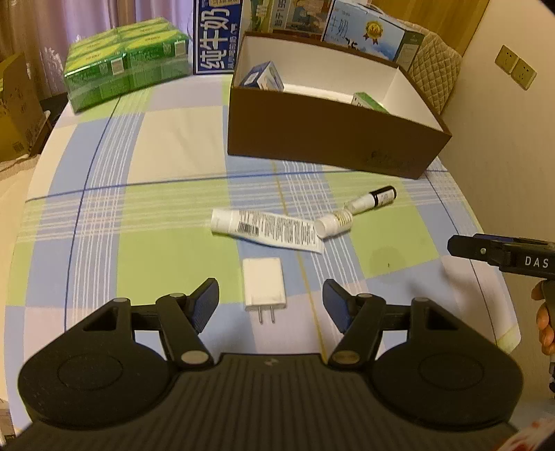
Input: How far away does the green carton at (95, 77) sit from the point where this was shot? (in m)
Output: 0.352 m
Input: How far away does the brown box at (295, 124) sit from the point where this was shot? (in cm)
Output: 32.9 cm
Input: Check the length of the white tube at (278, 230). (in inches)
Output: 5.3 in
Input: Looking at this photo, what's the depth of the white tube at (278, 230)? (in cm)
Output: 31.4 cm
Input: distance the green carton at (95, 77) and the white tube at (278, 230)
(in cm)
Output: 44.8 cm
